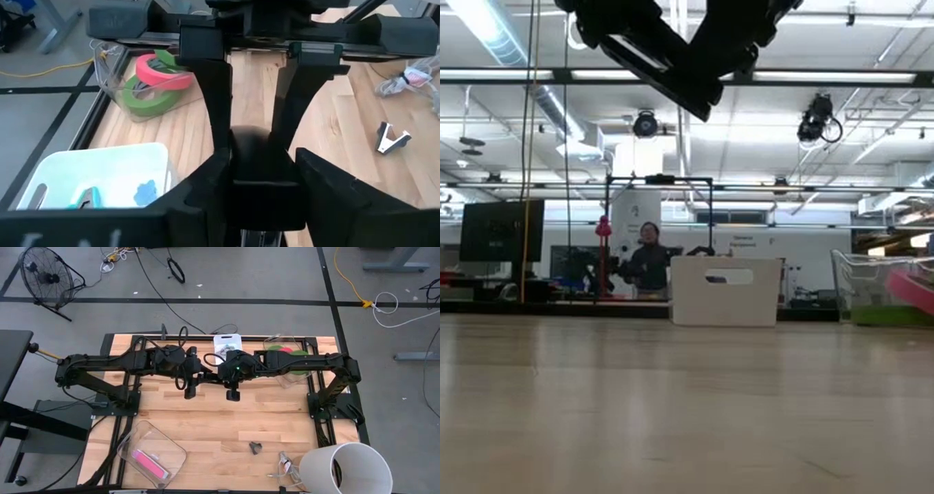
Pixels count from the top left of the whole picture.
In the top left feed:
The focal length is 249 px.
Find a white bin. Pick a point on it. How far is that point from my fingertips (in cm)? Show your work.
Where the fingertips would meet: at (264, 161), depth ≈ 11.0 cm
White bin: at (94, 172), depth ≈ 41.0 cm
Forward = object depth - fingertip depth = 41.0 - 11.0 = 30.0 cm
Right of the fingertips ≈ -25.5 cm
Down from the fingertips ≈ 7.3 cm
Straight-line distance = sqrt(forward^2 + right^2 + down^2) = sqrt(30.0^2 + (-25.5)^2 + 7.3^2) = 40.0 cm
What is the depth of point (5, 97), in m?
1.89
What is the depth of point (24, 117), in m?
1.74
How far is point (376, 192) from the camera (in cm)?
6.7
